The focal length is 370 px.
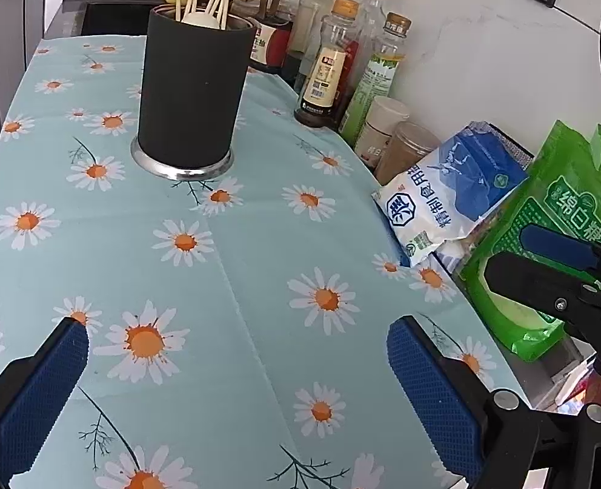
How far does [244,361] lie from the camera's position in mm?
257

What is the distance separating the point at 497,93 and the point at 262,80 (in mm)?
417

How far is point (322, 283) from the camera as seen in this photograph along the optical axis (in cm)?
33.5

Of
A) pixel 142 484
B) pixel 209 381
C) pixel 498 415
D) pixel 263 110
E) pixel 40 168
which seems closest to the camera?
pixel 498 415

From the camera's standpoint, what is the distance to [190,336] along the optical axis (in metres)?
0.257

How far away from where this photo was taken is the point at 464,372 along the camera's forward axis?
0.288 feet

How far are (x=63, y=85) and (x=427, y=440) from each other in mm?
624

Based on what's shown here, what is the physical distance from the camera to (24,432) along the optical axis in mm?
60

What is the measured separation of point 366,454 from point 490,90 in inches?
15.77

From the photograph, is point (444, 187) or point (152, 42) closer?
point (152, 42)

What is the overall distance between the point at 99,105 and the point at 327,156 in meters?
0.321

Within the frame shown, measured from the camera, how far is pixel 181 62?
0.290m

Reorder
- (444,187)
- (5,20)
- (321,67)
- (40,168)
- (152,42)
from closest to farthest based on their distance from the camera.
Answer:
1. (152,42)
2. (40,168)
3. (444,187)
4. (321,67)
5. (5,20)

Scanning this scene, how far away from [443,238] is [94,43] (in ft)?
2.315

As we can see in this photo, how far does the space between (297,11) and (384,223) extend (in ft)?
1.374

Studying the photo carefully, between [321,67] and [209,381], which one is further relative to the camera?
[321,67]

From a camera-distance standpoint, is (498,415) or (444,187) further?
(444,187)

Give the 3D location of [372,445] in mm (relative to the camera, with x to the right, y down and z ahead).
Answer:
(57, 144, 240)

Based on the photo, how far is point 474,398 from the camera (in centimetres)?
7.8

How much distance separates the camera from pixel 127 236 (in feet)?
0.979

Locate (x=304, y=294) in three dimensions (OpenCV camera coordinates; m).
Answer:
(0.004, 0.043, 0.319)

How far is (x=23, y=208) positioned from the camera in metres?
0.275

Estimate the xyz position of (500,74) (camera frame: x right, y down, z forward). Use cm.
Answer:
(24.4, -19.0, 36.4)
